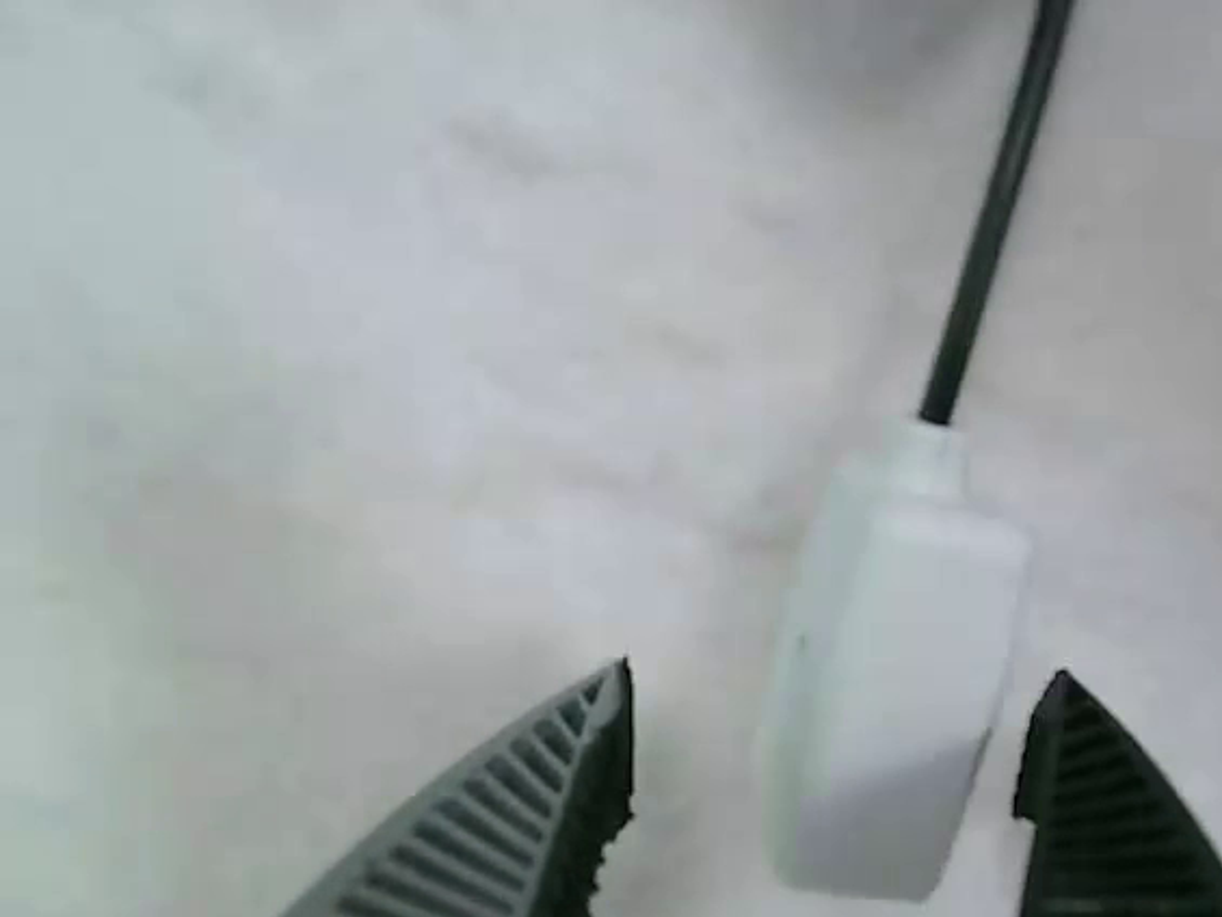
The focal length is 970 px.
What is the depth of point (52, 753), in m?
0.17
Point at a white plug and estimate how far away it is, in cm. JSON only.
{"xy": [896, 636], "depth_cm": 10.9}
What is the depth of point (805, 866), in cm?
11.5
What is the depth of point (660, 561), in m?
0.14
